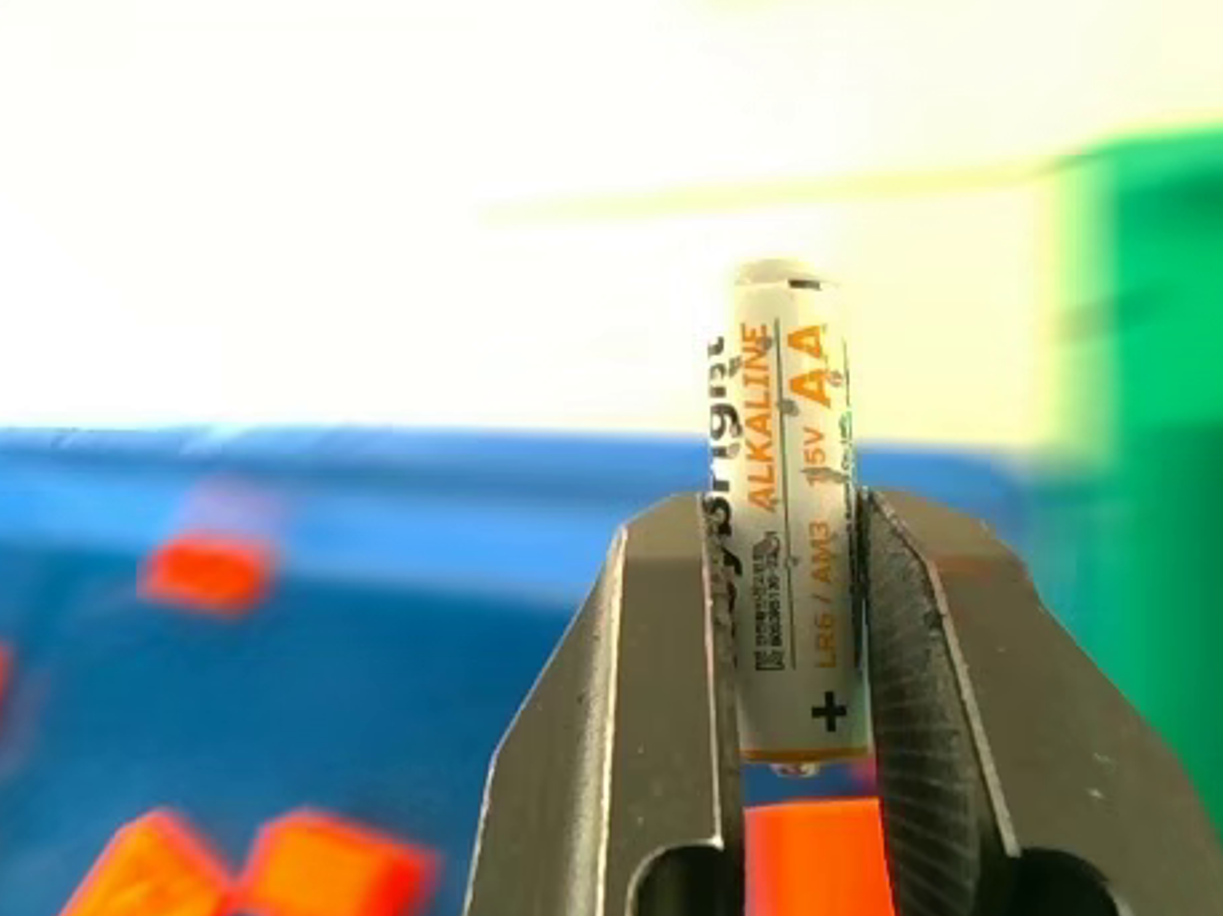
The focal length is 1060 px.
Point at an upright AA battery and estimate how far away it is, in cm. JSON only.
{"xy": [781, 388], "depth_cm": 9.4}
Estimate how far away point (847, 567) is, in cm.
9.1
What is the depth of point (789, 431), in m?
0.09
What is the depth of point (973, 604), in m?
0.07
